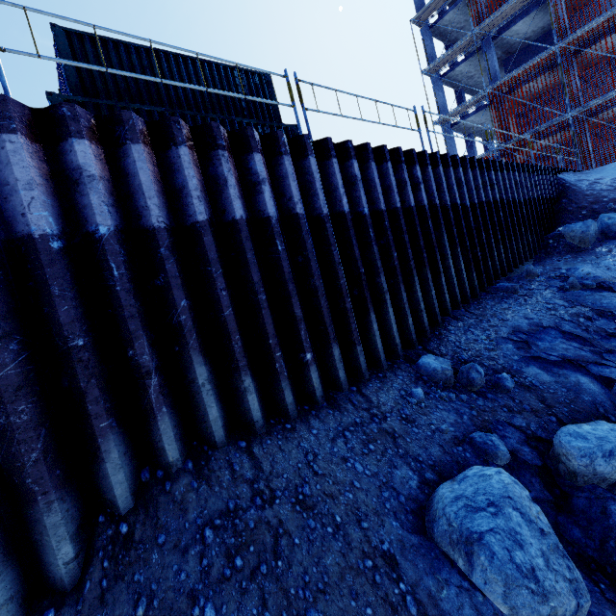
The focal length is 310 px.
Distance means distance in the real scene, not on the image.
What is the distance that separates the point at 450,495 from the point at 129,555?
123 inches

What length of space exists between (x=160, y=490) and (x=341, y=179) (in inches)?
194

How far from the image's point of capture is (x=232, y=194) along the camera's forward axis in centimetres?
392

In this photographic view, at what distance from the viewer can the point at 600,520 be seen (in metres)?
3.35

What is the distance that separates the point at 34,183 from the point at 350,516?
14.6 ft

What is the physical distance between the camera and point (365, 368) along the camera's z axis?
504 cm

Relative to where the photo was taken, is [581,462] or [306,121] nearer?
[581,462]

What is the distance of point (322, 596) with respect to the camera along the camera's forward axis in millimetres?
2709

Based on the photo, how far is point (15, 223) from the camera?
2.73 m

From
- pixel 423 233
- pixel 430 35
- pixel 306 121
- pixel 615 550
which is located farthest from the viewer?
pixel 430 35

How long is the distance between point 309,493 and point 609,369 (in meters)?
5.51

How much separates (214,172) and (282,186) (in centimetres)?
102

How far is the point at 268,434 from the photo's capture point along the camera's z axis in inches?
151

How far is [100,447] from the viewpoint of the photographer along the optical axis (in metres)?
2.86

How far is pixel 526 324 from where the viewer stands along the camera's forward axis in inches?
256

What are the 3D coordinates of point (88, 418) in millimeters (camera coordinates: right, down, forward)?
(-2031, 1018, 2844)

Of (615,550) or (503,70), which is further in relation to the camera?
(503,70)

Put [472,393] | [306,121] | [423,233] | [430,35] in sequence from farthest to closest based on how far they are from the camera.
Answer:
[430,35] → [423,233] → [306,121] → [472,393]

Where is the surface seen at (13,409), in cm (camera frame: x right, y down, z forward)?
(-242, 84, 254)

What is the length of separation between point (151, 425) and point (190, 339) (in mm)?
951

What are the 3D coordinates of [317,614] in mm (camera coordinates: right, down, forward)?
(78, 2601, 2613)

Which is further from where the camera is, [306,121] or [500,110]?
[500,110]

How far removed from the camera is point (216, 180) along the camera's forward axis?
12.8 ft
